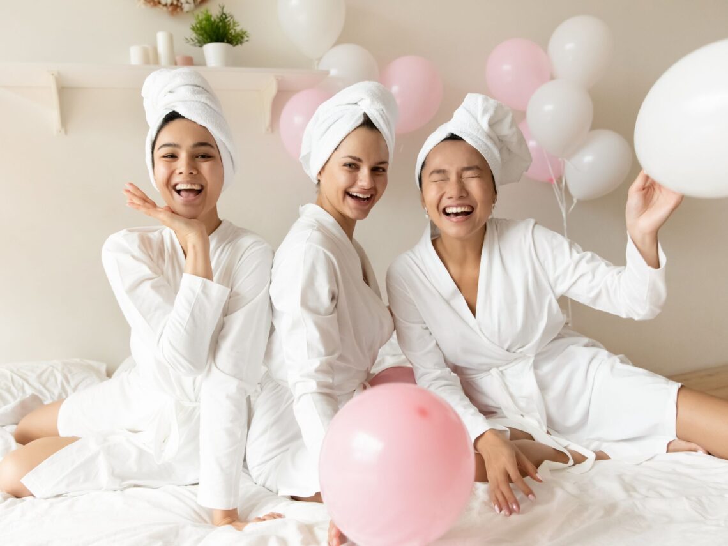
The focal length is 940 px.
the white balloon at pixel (560, 116) real width: 0.2 m
width of the white towel wrapped on head at pixel (189, 106) in scene: 0.2 m
Euclidean distance the pink balloon at pixel (414, 90) to the white towel wrapped on head at pixel (189, 106): 0.8 m
